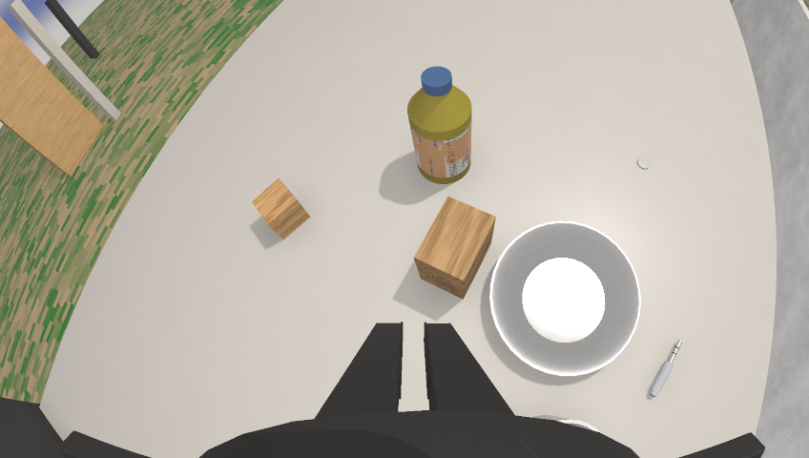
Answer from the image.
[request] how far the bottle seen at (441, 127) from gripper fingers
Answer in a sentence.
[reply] The distance from the fingertips to the bottle seen at (441, 127) is 29.4 cm.
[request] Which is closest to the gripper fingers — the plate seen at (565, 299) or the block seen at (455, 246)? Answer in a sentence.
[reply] When the plate seen at (565, 299) and the block seen at (455, 246) are compared by distance to the fingertips, the closer is the block.
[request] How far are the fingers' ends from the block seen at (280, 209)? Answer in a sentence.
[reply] The block seen at (280, 209) is located 35.5 cm from the end effector's fingertips.
